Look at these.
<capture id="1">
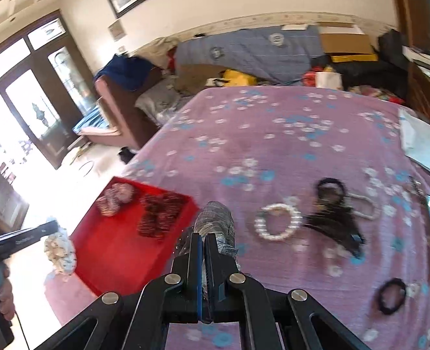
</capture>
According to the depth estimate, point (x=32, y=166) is two hundred sixty-six centimetres from the camera.
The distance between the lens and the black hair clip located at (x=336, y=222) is twenty-four centimetres.
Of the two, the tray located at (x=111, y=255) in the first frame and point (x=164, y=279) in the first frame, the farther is the tray located at (x=111, y=255) in the first frame.
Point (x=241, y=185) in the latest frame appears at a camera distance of thirty-seven centimetres.
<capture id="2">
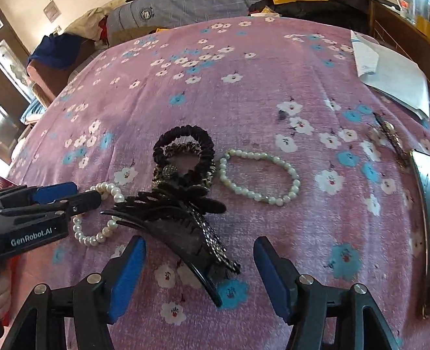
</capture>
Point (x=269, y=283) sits eight centimetres from the camera.
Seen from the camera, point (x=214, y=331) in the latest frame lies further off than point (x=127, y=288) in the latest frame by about three centimetres.
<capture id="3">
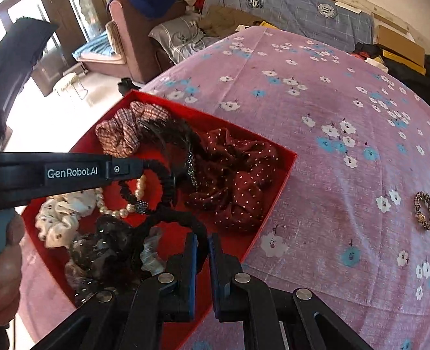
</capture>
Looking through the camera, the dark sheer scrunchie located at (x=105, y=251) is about twelve centimetres away.
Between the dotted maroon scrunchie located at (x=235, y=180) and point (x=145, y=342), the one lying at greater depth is the dotted maroon scrunchie located at (x=235, y=180).
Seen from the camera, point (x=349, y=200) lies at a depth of nineteen centimetres.
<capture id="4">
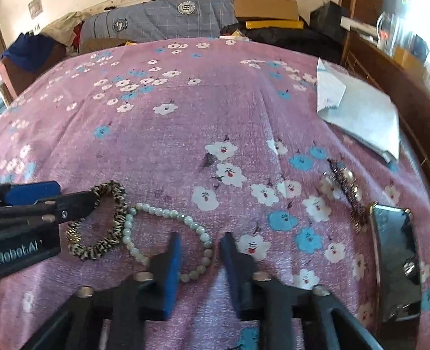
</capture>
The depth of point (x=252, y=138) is eighteen centimetres.
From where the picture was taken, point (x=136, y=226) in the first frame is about thirty-six centimetres away.
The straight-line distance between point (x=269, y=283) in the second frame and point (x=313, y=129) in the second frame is fifteen centimetres.
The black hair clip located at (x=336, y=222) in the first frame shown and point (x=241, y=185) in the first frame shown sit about nineteen centimetres from each other.
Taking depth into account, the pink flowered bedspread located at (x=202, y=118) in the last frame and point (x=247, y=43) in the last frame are twenty-eight centimetres apart.
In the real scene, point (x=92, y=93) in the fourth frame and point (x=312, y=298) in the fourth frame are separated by thirty-five centimetres, point to point.
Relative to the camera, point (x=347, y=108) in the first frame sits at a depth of forty-five centimetres.
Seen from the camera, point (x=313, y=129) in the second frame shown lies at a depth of seventeen centimetres.
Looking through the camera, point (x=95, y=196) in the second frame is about seventeen centimetres away.
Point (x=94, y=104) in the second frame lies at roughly thirty centimetres from the camera.
